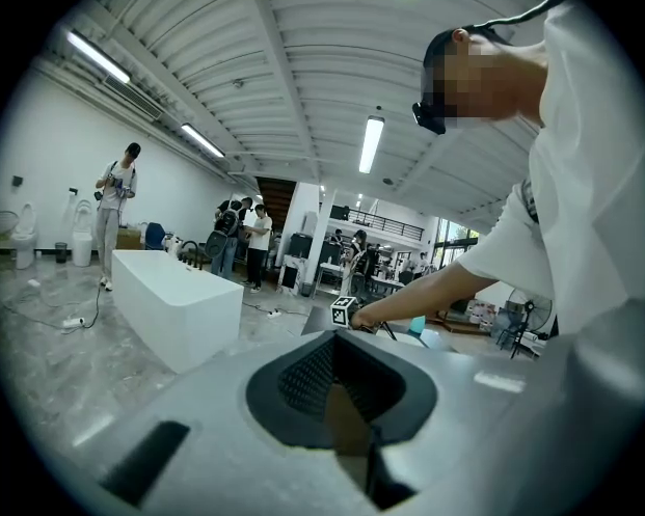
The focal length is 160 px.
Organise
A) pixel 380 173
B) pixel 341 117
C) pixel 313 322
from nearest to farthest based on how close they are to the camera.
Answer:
pixel 313 322, pixel 341 117, pixel 380 173

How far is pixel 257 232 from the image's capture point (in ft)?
9.131

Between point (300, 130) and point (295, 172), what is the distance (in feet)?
5.355

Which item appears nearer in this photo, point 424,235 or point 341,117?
point 341,117

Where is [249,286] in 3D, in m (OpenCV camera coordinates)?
(-1.530, 0.590, 3.114)

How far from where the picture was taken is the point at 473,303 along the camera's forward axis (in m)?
3.166

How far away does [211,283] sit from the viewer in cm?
128.6

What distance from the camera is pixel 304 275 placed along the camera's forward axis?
135.73 inches

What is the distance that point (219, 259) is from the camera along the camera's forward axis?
257.0 centimetres

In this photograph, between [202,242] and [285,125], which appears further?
[202,242]

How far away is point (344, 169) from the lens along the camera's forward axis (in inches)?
123.59

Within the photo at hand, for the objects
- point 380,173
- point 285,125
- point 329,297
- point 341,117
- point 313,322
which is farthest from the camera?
point 329,297

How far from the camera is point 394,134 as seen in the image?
1.723 metres

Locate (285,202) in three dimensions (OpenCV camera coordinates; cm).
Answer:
(-113.1, -165.5, 449.7)

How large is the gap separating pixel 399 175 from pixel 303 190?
8.151 ft

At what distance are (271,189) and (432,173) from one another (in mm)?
4134

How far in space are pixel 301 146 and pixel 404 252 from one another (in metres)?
4.058

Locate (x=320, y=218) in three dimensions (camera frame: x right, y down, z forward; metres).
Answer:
(-0.051, -0.924, 3.577)

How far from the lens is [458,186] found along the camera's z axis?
2208mm

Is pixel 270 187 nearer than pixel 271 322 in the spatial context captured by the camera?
No

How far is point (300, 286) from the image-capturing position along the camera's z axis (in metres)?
3.369

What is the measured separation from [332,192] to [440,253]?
3.765m

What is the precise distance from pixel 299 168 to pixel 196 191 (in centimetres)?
293.7
